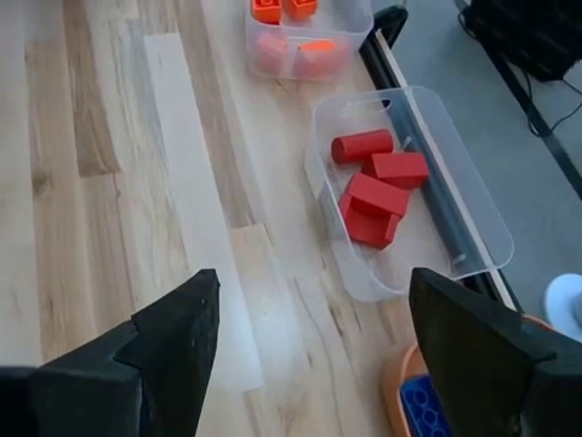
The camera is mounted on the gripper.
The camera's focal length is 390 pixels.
[request] Scanning the photo from top to bottom, which of the blue block seen at (427, 420) or the red block seen at (399, 169) would you reach first?
[reply] The red block.
[request] If the photo were flipped upside down, which of the red block seen at (399, 169) or the blue block seen at (427, 420) would end up nearer the top edge?
[reply] The blue block.
[request] Would the red block seen at (399, 169) survive a crop that discards everything to the left of the gripper?
[reply] Yes.
